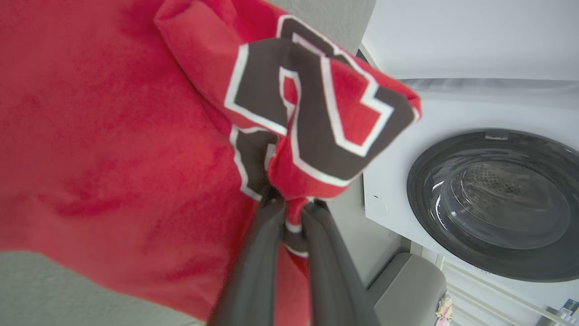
Operator: What's the camera depth reading for point [430, 50]? I need it in cm. Just the number.
Robot: 60.2
Operator: Distance between point [430, 50] and point [391, 19] please
I need it in cm. Just the number.
Robot: 14.7
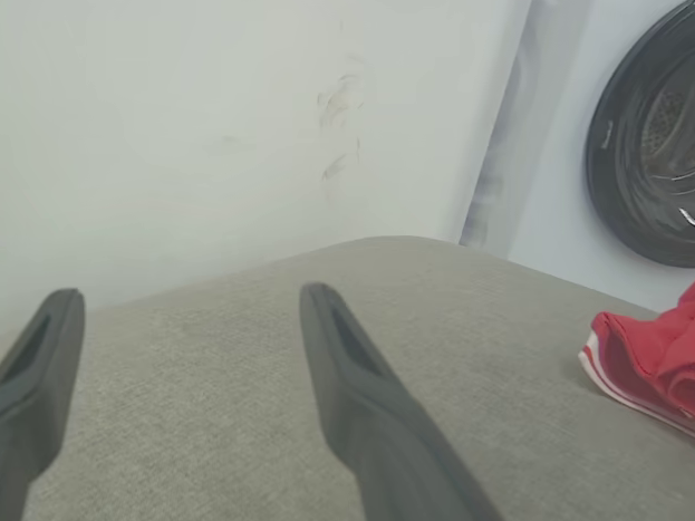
Operator: What's the camera depth reading for point [618, 258]? I need it in cm. Just the number.
Robot: 115.8
Operator: Distance between point [618, 258] and point [465, 298] please
I need it in cm. Just the number.
Robot: 81.8
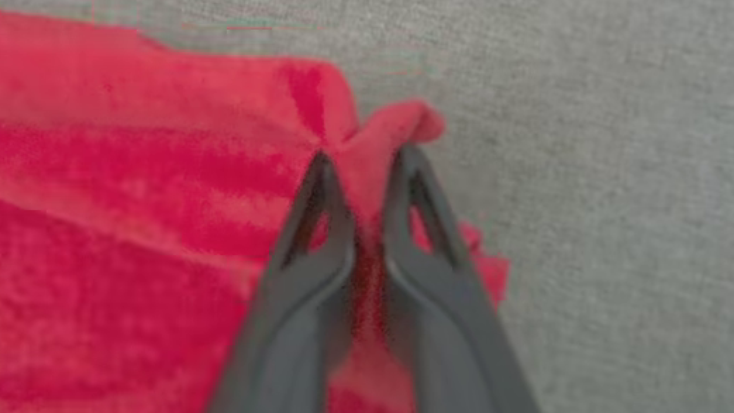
Operator: What's the camera depth reading for point [220, 7]? I need it in cm. Just the number.
Robot: 17.7
Operator: Distance between point [220, 7] and point [158, 0] please
I need it in cm. Just the number.
Robot: 1.7
